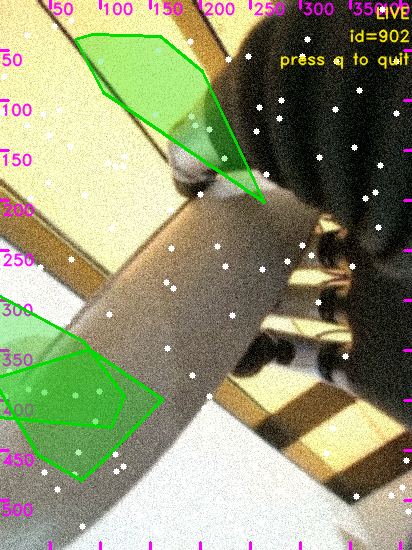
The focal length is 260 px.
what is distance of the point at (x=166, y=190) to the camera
About 16.0 in
